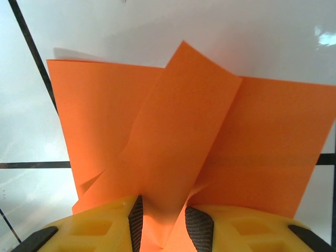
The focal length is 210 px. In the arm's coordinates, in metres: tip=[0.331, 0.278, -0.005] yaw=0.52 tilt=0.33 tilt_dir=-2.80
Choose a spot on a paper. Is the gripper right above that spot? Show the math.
Paper: at (184, 136)
Where the gripper would land: (172, 204)
Error right in the picture: about 0.006 m
Error up in the picture: about 0.036 m
Picture right, in the arm's axes = (cos(yaw), sin(yaw)) = (cos(0.52), sin(0.52)) = (0.868, 0.497)
Picture up, in the arm's axes = (-sin(yaw), cos(yaw)) = (-0.497, 0.868)
Move = error right * picture right + error up * picture up = 0.006 * (0.868, 0.497) + 0.036 * (-0.497, 0.868) = (-0.013, 0.034) m
New position = tip + move = (0.331, 0.278) + (-0.013, 0.034) = (0.318, 0.312) m
Length of the move = sqrt((-0.013)^2 + 0.034^2) = 0.036 m
Lined up (within 0.02 m)? 0.036 >= 0.02, so no
